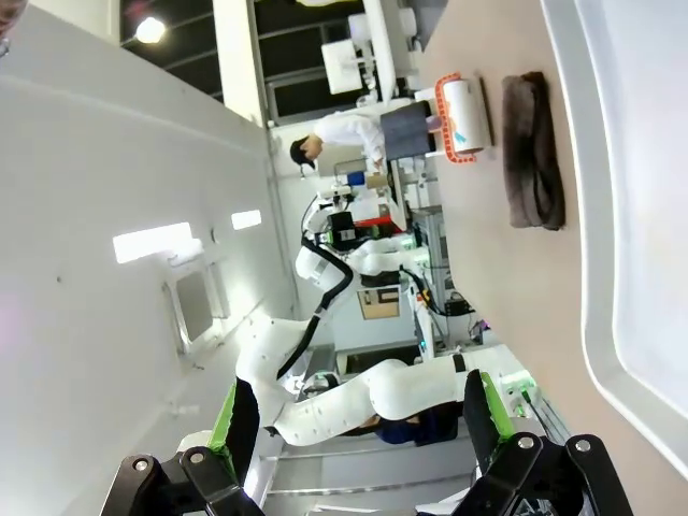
**distance the spot at pixel (655, 410) and the tray seen at (634, 194)
Report lengths in m. Digits only.**
0.15

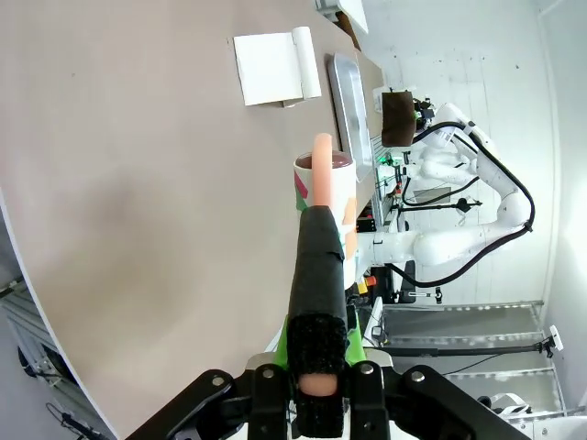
**distance the spot at pixel (363, 41) and the table seen at (138, 183)
Report lengths in m. Digits only.**
3.96

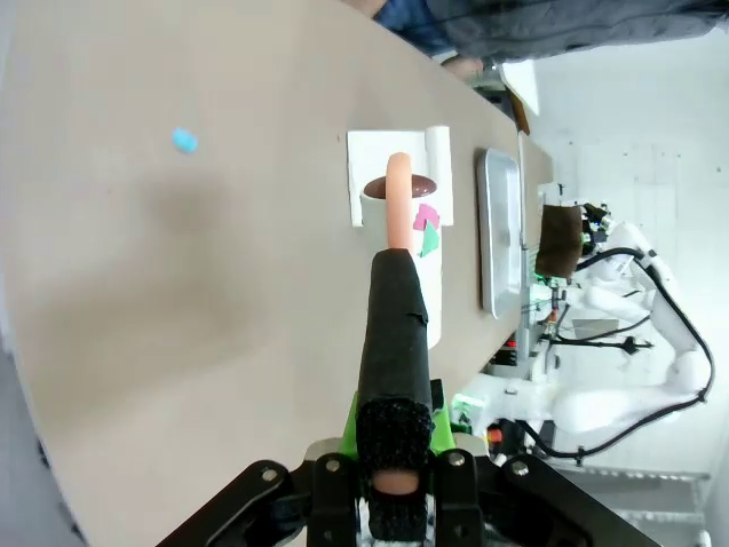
**distance the tiny blue scrap seen at (184, 140) and the spot at pixel (161, 443)
Report lengths in m. Digits only.**
0.21

